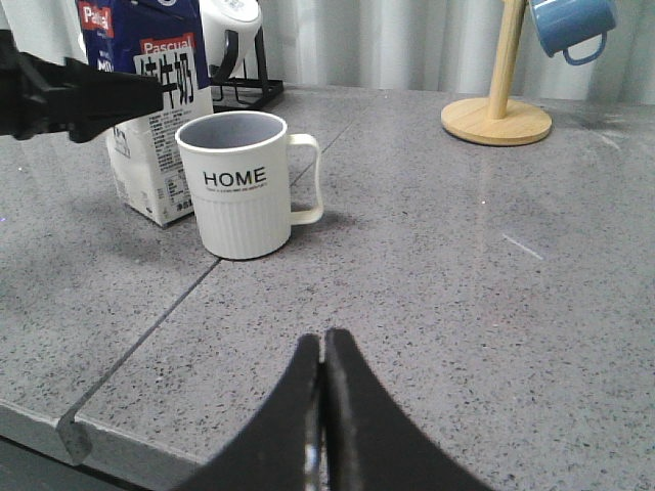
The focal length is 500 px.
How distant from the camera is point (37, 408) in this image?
0.944 feet

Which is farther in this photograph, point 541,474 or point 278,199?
point 278,199

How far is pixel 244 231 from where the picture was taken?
1.259 feet

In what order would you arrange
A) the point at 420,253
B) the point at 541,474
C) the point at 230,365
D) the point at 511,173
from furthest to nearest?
the point at 511,173 > the point at 420,253 > the point at 230,365 > the point at 541,474

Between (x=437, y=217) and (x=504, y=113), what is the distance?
22.9cm

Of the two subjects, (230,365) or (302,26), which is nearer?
(230,365)

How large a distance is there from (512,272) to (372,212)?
135 mm

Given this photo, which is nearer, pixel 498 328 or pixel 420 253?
pixel 498 328

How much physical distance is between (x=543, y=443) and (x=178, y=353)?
21.4cm

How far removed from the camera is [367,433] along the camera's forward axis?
0.074 metres

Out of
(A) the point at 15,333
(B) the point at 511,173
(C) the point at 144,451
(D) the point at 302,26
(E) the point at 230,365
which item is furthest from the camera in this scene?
(D) the point at 302,26

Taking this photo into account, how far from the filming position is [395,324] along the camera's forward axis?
0.332 m

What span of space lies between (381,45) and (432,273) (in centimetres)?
48.1

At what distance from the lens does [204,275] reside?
385 mm

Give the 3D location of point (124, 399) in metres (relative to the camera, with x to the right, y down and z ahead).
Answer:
(-0.114, 0.095, 0.290)

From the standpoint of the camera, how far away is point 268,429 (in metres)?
0.074

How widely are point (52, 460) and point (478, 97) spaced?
597mm

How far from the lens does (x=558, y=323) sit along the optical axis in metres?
0.326

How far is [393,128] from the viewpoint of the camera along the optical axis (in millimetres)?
625

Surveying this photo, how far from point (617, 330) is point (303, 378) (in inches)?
11.71

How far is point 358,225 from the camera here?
43.7cm

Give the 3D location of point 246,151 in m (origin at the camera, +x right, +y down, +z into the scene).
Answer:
(-0.054, -0.057, 0.349)

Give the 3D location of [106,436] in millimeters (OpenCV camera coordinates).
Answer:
(-118, 110, 276)
